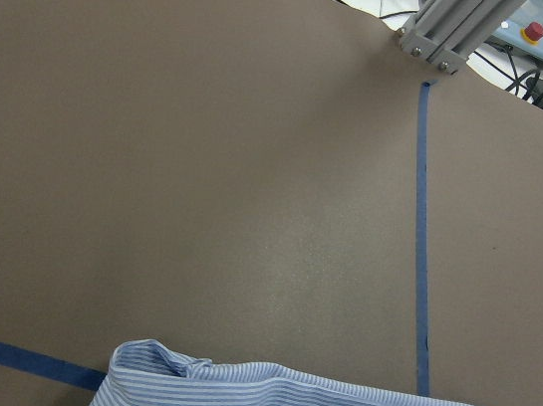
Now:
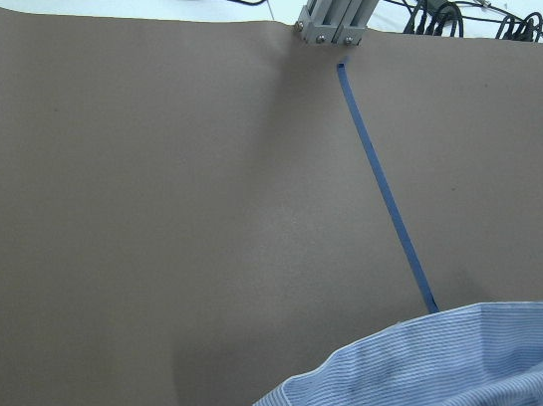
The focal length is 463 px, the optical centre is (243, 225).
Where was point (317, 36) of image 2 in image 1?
[414, 47]
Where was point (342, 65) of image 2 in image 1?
[428, 84]
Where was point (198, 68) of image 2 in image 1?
[285, 24]
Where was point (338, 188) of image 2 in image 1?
[373, 189]
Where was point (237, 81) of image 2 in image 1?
[317, 51]
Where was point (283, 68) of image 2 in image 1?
[368, 61]
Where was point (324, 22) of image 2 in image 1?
[427, 34]
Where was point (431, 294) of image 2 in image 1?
[426, 333]
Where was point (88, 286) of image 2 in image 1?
[78, 155]
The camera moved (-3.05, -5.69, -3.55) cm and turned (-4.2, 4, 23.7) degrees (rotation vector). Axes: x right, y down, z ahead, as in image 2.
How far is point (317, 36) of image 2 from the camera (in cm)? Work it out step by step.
In image 1: (414, 47)
Lens distortion: small
With the camera's turn undone = (414, 47) rotated by (4.2, -4, -23.7) degrees = (291, -38)
Shift in y = -38 - 36 = -74 px
Pixels from centre = -38 - 225 = -263 px
Depth = (focal length · move down - pixels from centre · move ahead) / shift = (463 · (-5.69) - (-263) · (-3.55)) / (-74) = (-2634.47 - 933.65) / (-74) = -3568.12 / (-74) = 48.2 cm
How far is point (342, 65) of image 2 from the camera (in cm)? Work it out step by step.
In image 1: (428, 84)
Lens distortion: small
With the camera's turn undone = (428, 84) rotated by (4.2, -4, -23.7) degrees = (318, -7)
Shift in y = -7 - 65 = -72 px
Pixels from centre = -7 - 225 = -232 px
Depth = (focal length · move down - pixels from centre · move ahead) / shift = (463 · (-5.69) - (-232) · (-3.55)) / (-72) = (-2634.47 - 823.6) / (-72) = -3458.07 / (-72) = 48.0 cm
